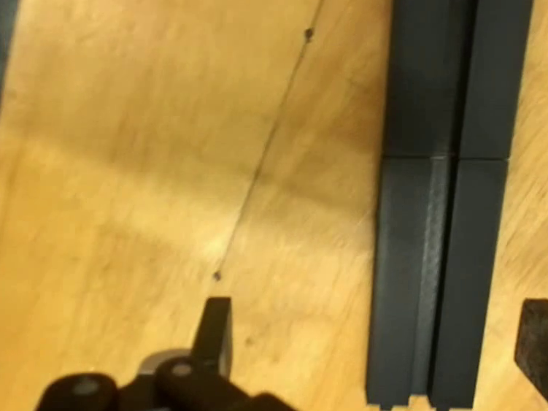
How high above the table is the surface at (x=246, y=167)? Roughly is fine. 0.00 m.
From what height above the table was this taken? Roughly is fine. 0.29 m.
